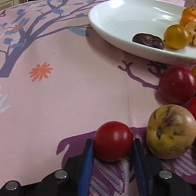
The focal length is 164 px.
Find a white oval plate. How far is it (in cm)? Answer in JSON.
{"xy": [115, 19], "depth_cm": 27.9}
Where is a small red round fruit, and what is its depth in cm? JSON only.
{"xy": [113, 137], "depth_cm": 10.8}
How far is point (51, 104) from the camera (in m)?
0.158
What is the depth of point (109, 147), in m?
0.107
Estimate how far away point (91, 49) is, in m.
0.221
